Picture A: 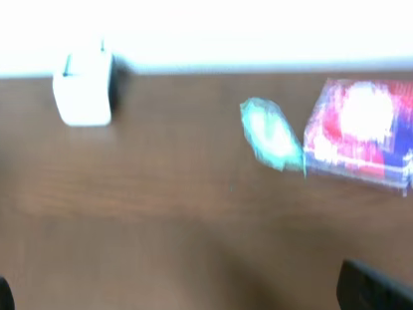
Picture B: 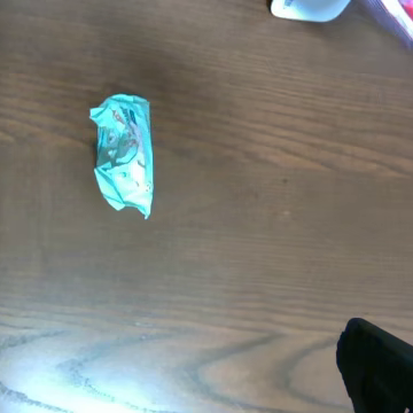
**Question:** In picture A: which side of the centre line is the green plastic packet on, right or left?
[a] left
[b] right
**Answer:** b

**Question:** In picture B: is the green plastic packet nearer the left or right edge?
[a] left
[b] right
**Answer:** a

